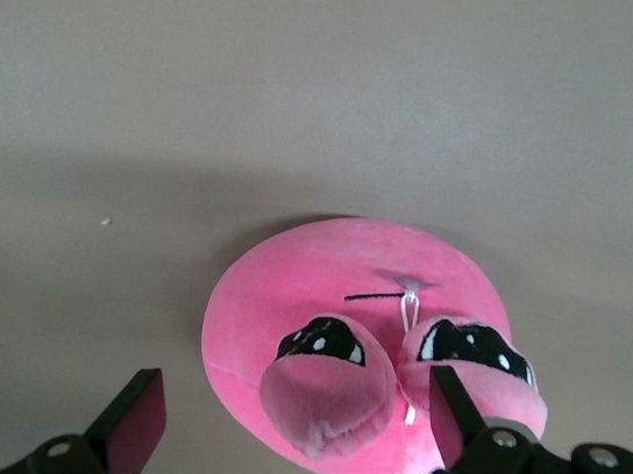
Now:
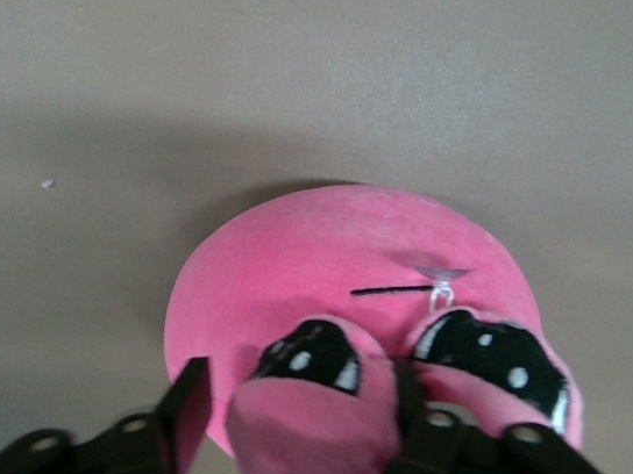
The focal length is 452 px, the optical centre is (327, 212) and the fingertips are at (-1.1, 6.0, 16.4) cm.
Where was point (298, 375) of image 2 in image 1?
[320, 352]
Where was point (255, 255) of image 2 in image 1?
[272, 271]
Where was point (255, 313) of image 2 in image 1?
[272, 314]
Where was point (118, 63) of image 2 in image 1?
[162, 124]
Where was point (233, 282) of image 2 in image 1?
[256, 292]
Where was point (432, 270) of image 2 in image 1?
[405, 281]
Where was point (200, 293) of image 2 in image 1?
[231, 301]
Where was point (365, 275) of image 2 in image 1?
[356, 285]
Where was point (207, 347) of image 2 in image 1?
[236, 341]
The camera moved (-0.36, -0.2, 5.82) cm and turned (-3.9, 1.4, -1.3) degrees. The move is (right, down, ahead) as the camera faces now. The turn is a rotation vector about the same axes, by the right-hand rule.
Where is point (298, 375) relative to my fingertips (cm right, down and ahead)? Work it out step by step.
Same point in image 1: (320, 352)
Lens distortion: small
Without the rotation = (320, 352) rotated by (3.9, -1.4, 1.3) degrees = (306, 319)
Disparity in y = 319 − 375 = -56 px
Pixels from centre = 319 − 212 = 107 px
Depth = (focal length × move down − pixels from centre × move ahead) ÷ disparity = (452 × (-0.2) − 107 × 5.82) ÷ (-56) = (-90.4 − 622.74) ÷ (-56) = -713.14 ÷ (-56) = 12.7 cm
Right of the camera = (x − centre x) × depth ÷ focal length = (298 − 327) × 12.7 ÷ 452 = -0.8 cm
Down from the camera = (y − centre y) × depth ÷ focal length = (375 − 212) × 12.7 ÷ 452 = 4.6 cm
Offset = (right, down, depth) − fingertips = (-0.8, 4.6, 12.7) − (-1.1, 6.0, 16.4) = (0.3, -1.4, -3.7) cm
Is that point where the fingertips would close? maybe
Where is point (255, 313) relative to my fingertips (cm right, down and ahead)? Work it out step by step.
Same point in image 1: (272, 314)
Lens distortion: small
Without the rotation = (272, 314) rotated by (3.9, -1.4, 1.3) degrees = (260, 281)
Disparity in y = 281 − 313 = -32 px
Pixels from centre = 281 − 212 = 69 px
Depth = (focal length × move down − pixels from centre × move ahead) ÷ disparity = (452 × (-0.2) − 69 × 5.82) ÷ (-32) = (-90.4 − 401.58) ÷ (-32) = -491.98 ÷ (-32) = 15.4 cm
Right of the camera = (x − centre x) × depth ÷ focal length = (255 − 327) × 15.4 ÷ 452 = -2.5 cm
Down from the camera = (y − centre y) × depth ÷ focal length = (313 − 212) × 15.4 ÷ 452 = 3.4 cm
Offset = (right, down, depth) − fingertips = (-2.5, 3.4, 15.4) − (-1.1, 6.0, 16.4) = (-1.4, -2.6, -1.0) cm
Is that point where the fingertips would close? no
